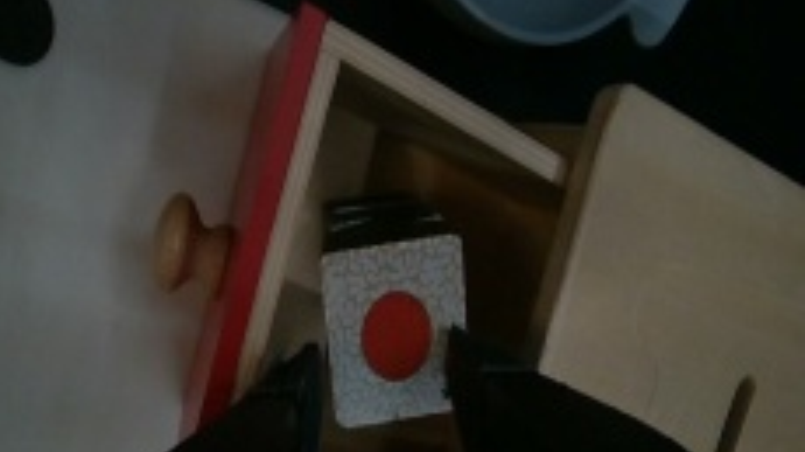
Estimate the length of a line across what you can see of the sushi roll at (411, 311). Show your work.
Physical size ≈ 3.7 cm
Endpoints: (323, 311), (463, 311)
Size in the image = 463 - 323 = 140 px
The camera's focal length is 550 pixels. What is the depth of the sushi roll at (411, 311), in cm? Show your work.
Distance = focal length × physical size / size in the image = 550 × 3.7 / 140 = 14.5 cm
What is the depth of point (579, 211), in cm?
14.9
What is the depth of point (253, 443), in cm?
9.3
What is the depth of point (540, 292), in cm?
15.7
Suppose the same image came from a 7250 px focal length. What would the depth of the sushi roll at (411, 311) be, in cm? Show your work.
Distance = focal length × physical size / size in the image = 7250 × 3.7 / 140 = 191.6 cm
